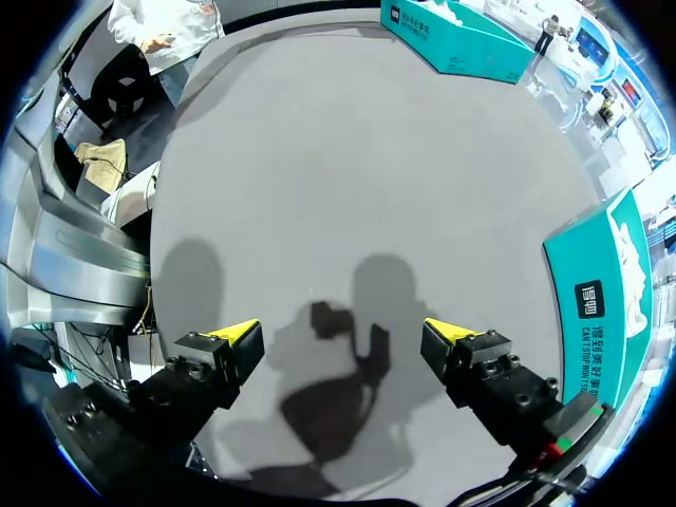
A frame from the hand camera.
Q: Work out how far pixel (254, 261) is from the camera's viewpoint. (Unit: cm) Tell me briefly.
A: I'd say 25.8 centimeters.
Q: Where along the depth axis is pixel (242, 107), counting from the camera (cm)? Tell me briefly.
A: About 33.7 centimeters.
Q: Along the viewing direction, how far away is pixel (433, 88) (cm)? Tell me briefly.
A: Looks like 34.0 centimeters.
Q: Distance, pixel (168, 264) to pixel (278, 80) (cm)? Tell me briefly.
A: 39.9 centimeters or so.
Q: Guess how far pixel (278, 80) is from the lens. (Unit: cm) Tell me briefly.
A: Pixel (278, 80) sits about 35.6 centimeters away.
